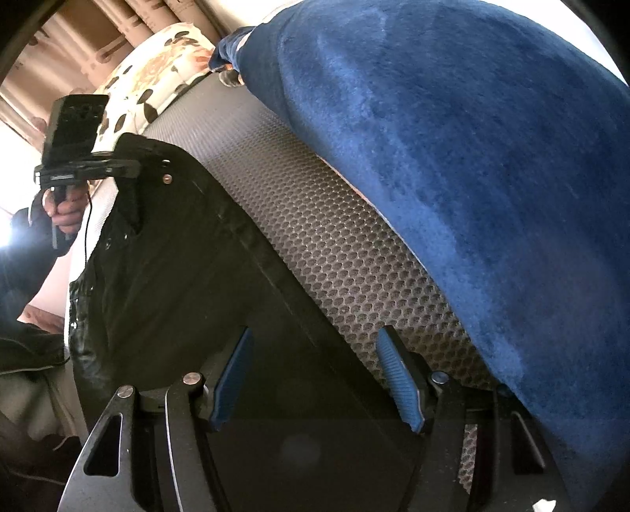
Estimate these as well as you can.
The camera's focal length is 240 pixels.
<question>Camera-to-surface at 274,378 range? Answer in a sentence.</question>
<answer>In camera coordinates, the surface at 274,378 has a depth of 125 millimeters.</answer>
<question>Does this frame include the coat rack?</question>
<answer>no</answer>
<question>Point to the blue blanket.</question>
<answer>473,165</answer>
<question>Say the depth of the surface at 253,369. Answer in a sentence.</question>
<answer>Seen from the camera, the surface at 253,369 lies at a depth of 131 millimeters.</answer>
